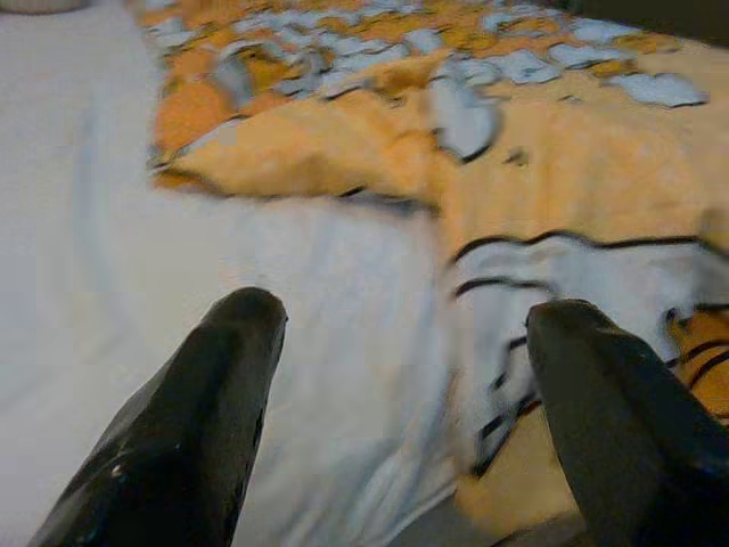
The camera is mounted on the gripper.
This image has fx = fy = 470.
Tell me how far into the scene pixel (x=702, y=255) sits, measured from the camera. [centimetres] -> Maybe 33.7 centimetres.
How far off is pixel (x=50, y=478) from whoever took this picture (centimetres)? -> Around 23.6 centimetres.
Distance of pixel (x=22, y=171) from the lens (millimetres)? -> 433 millimetres.
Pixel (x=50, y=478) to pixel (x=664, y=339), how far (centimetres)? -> Just about 38.8 centimetres.
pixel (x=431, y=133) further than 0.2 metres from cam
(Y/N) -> Y.
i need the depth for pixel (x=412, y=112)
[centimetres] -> Around 41.9 centimetres.
